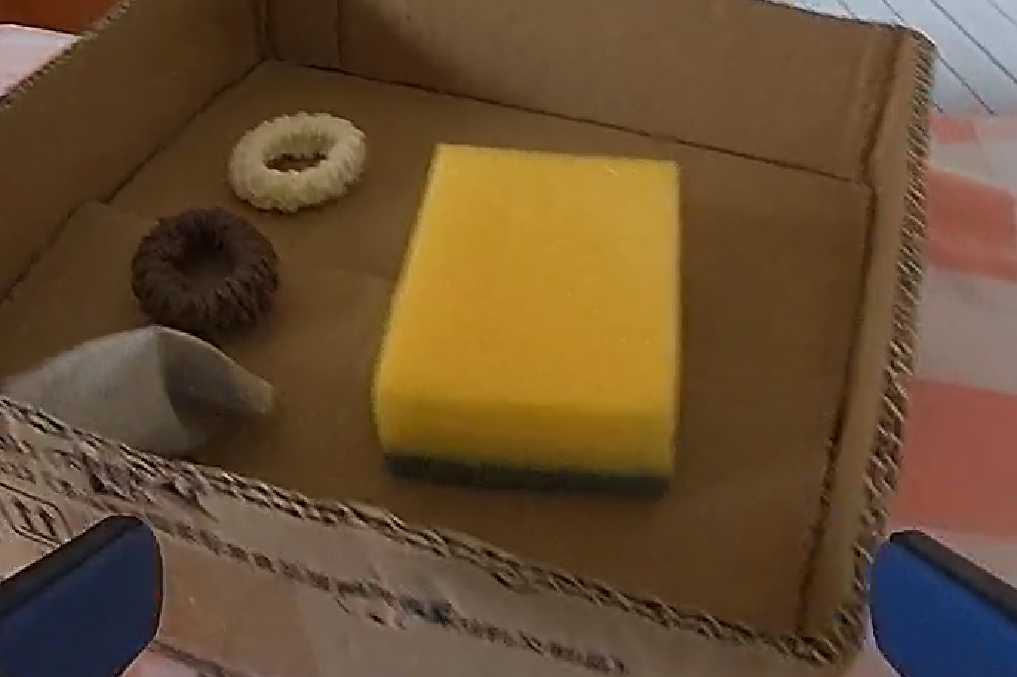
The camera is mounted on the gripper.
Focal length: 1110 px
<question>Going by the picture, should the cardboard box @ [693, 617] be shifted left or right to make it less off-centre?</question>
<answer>left</answer>
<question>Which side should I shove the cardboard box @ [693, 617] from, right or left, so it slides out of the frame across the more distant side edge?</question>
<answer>right</answer>
